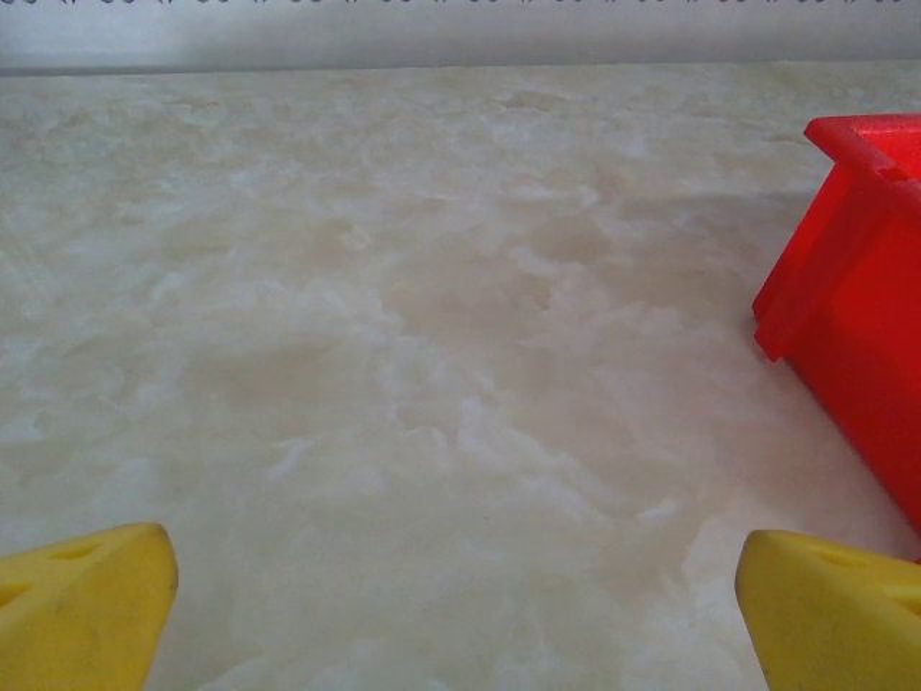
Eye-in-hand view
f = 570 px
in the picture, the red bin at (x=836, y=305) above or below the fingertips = above
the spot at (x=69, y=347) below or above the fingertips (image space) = above
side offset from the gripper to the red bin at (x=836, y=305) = right 125 millimeters
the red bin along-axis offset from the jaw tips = 103 millimeters
